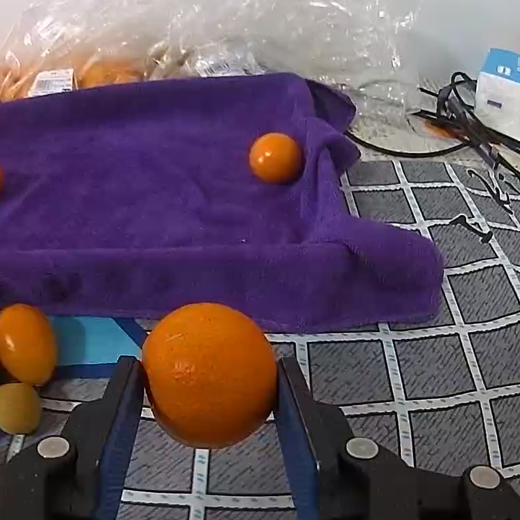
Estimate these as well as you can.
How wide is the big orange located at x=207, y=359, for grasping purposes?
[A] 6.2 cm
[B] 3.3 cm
B
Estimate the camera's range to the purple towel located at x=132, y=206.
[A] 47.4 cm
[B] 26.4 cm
B
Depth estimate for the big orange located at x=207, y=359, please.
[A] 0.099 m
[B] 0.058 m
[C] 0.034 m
A
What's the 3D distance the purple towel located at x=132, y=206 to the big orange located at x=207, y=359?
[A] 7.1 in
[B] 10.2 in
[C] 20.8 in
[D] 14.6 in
A
